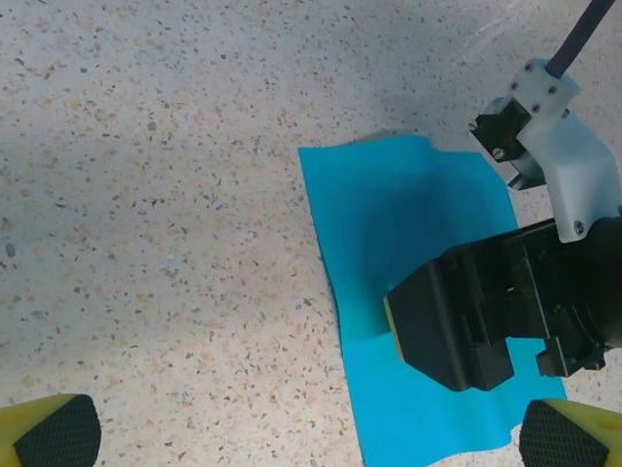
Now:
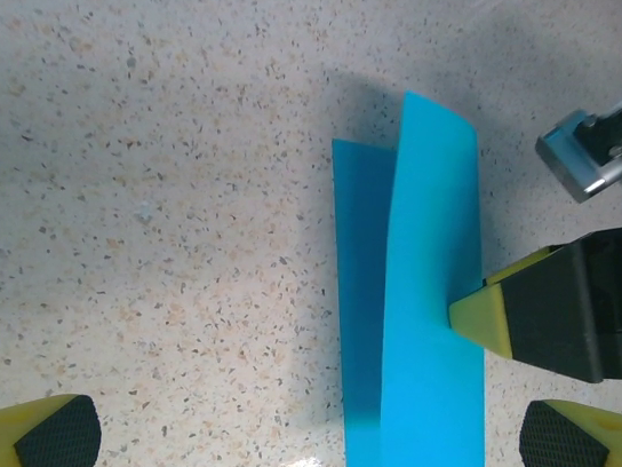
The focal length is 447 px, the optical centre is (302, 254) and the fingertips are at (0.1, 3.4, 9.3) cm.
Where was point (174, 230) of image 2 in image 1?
[200, 281]
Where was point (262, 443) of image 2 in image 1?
out of view
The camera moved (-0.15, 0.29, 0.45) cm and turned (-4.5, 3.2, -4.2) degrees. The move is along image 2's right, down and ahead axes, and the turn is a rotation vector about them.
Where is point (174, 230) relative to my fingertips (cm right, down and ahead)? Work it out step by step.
Match in image 1: (200, 281)
Lens distortion: small
With the camera's turn undone = (200, 281) rotated by (4.5, -3.2, 4.2) degrees = (173, 237)
Shift in y = 237 − 230 = 7 px, too small to triangulate
Estimated depth ≈ 20.5 cm
Right of the camera = (x − centre x) × depth / focal length = (174 − 302) × 20.5 / 447 = -5.9 cm
Down from the camera = (y − centre y) × depth / focal length = (230 − 254) × 20.5 / 447 = -1.1 cm
From the fingertips = (right, down, depth) − fingertips = (-5.9, -1.1, 20.5) − (0.1, 3.4, 9.3) = (-6.0, -4.5, 11.2) cm
Between the fingers? no
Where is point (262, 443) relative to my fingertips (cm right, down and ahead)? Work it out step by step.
Match in image 1: out of view, so can't triangulate
Estimated depth ≈ 21.4 cm
Right of the camera = (x − centre x) × depth / focal length = (262 − 302) × 21.4 / 447 = -1.9 cm
Down from the camera = (y − centre y) × depth / focal length = (443 − 254) × 21.4 / 447 = 9.0 cm
From the fingertips = (right, down, depth) − fingertips = (-1.9, 9.0, 21.4) − (0.1, 3.4, 9.3) = (-2.0, 5.6, 12.1) cm
Between the fingers? no
